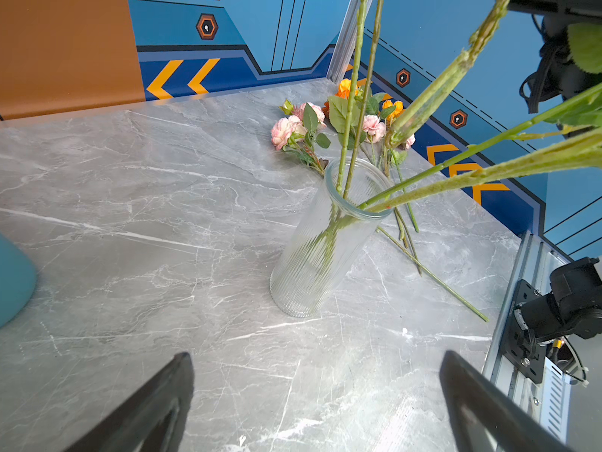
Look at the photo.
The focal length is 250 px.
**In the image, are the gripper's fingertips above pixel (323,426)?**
Yes.

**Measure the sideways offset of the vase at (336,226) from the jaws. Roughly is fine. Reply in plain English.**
Relative to the jaws, the side-to-side position of the vase at (336,226) is 2 cm to the right.

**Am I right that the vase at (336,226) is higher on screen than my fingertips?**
Yes.

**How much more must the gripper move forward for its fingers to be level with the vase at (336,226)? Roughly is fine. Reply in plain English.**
The approach depth from the fingertips to the vase at (336,226) is about 13 cm.

